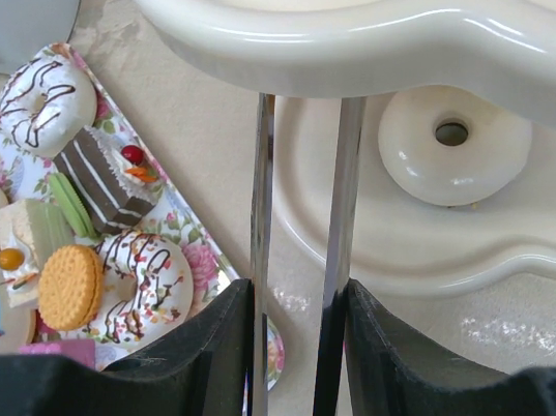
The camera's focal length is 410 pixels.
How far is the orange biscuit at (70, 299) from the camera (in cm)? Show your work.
Real span ≈ 4.6 cm
Edges: (70, 245), (70, 329)
Apparent span = 329 - 245 = 84 px
Depth = focal length × real span / apparent span = 410 × 4.6 / 84 = 22.5 cm
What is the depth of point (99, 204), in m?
0.246
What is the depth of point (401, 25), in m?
0.076
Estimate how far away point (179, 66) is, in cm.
28.1
